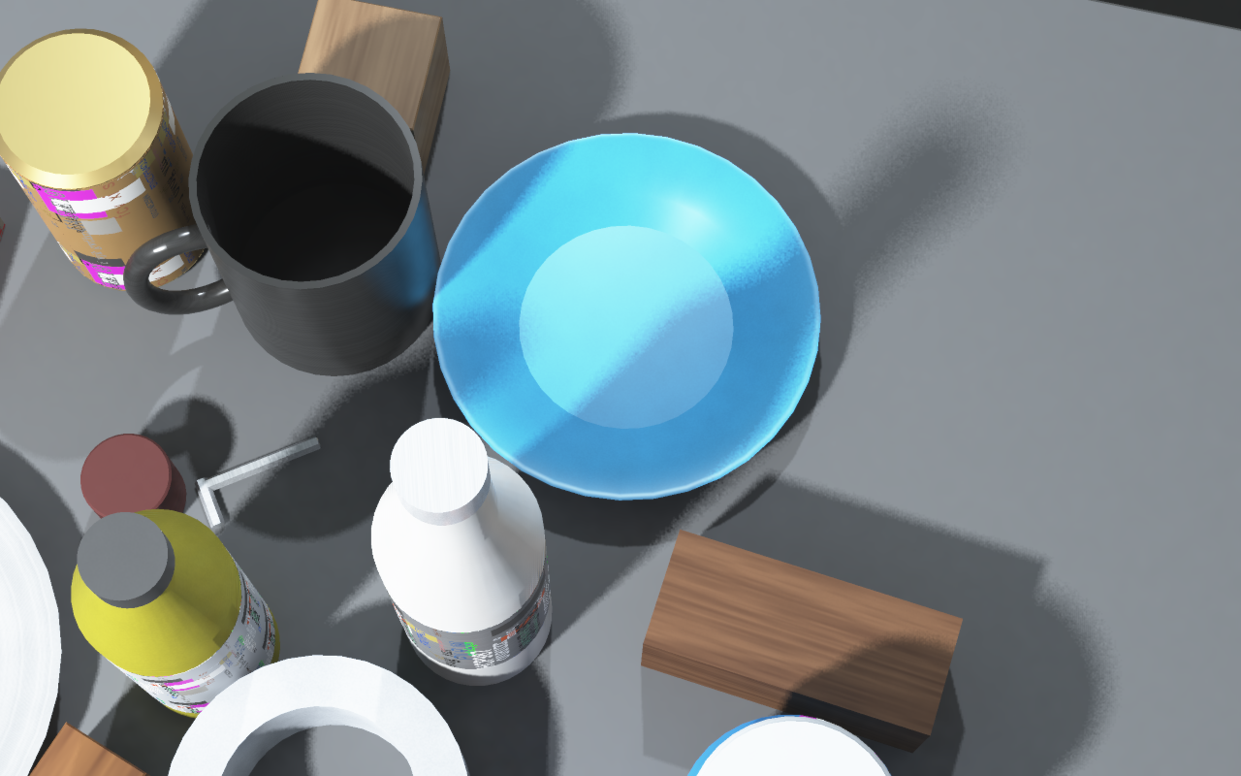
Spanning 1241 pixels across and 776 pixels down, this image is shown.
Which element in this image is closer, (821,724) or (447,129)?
(821,724)

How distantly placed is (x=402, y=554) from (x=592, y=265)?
23.6cm

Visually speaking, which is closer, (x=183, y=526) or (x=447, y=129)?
(x=183, y=526)

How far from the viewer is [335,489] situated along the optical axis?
0.905m

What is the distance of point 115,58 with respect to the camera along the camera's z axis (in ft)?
2.716

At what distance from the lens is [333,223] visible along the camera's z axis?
93.5 cm

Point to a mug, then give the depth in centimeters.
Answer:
(307, 217), 93.6 centimeters

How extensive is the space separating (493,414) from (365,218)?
0.108m

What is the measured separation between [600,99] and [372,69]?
0.355 ft

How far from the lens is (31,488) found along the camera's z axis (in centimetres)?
90.4

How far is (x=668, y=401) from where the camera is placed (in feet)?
2.997

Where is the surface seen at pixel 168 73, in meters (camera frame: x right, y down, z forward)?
(-0.198, -0.138, 0.960)

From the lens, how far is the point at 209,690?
2.700 ft

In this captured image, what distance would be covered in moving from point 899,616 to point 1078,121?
0.252 m

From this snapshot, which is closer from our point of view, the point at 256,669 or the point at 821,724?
the point at 821,724

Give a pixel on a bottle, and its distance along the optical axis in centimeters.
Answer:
[462, 556], 71.8 centimeters

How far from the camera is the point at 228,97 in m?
0.956

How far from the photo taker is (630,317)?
92.4 centimetres

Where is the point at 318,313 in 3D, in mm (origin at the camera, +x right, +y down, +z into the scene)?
(-116, -29, 843)
